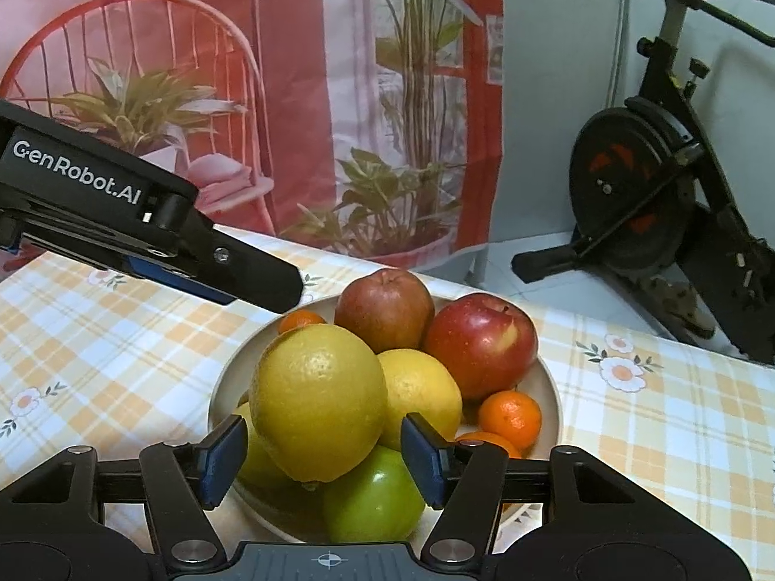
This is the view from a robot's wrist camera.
Sliding the green apple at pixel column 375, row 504 over to the yellow fruit at pixel column 319, row 387 would move it in the image in this vertical direction: up.
The vertical direction in the picture that takes the yellow fruit at pixel column 319, row 387 to the beige plate at pixel column 303, row 527 is down.
